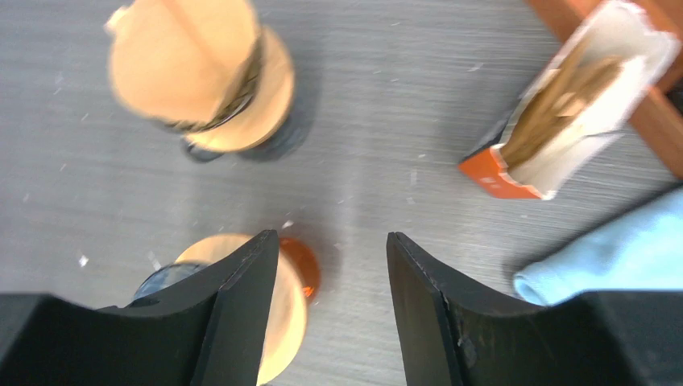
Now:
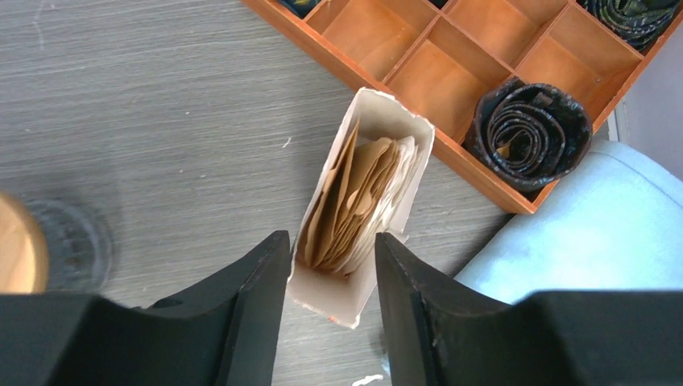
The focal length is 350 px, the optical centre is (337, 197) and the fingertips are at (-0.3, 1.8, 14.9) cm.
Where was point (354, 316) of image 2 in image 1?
[547, 189]
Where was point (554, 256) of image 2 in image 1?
out of view
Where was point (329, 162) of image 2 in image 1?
[555, 63]
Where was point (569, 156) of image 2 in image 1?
out of view
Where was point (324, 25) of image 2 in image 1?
out of view
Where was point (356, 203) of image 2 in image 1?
[566, 105]
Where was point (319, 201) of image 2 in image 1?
[534, 96]
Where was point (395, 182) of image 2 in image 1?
[610, 93]
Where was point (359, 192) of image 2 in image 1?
[574, 96]
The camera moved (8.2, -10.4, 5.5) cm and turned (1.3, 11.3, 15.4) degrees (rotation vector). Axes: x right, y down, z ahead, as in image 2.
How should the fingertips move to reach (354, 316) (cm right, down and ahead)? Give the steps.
Same point in image 1: (547, 189)
Lens distortion: small
Corrected for the turn = (547, 189) rotated by (-1.3, -11.3, -15.4) degrees = (455, 155)
Disparity in y = 155 - 316 = -161 px
Pixels from centre = 155 - 197 = -42 px
Depth = (focal length · move down - pixels from centre · move ahead) / disparity = (350 · (-10.4) - (-42) · 5.5) / (-161) = (-3640 - (-231)) / (-161) = -3409 / (-161) = 21.2 cm
Right of the camera = (x - centre x) · depth / focal length = (354 - 337) · 21.2 / 350 = 1.0 cm
Down from the camera = (y - centre y) · depth / focal length = (316 - 197) · 21.2 / 350 = 7.2 cm
From the fingertips = (right, down, depth) - fingertips = (1.0, 7.2, 21.2) - (-0.3, 1.8, 14.9) = (1.3, 5.4, 6.3) cm
Between the fingers? no
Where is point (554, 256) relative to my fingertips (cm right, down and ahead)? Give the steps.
Same point in image 1: out of view, so can't triangulate
Estimated depth ≈ 30.2 cm
Right of the camera ≈ 19.0 cm
Down from the camera ≈ 5.1 cm
From the fingertips = (right, down, depth) - fingertips = (19.0, 5.1, 30.2) - (-0.3, 1.8, 14.9) = (19.3, 3.3, 15.3) cm
Between the fingers? no
